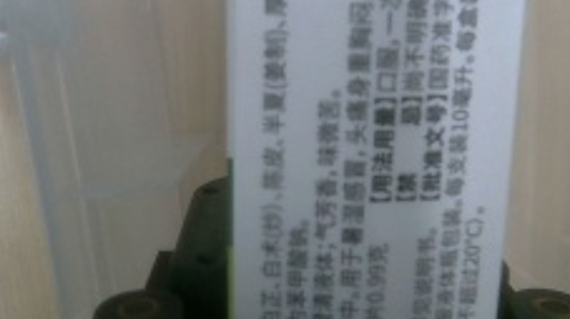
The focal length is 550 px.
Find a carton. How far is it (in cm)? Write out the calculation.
Location: (377, 172)
Endpoints: (232, 183), (508, 183)
Size in the image = 508 − 232 = 276 px
True size ≈ 3.2 cm
Distance from the camera = focal length × true size / size in the image = 550 × 3.2 / 276 = 6.4 cm
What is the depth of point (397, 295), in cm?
6.5
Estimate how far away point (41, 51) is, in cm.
19.2
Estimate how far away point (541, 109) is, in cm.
20.1
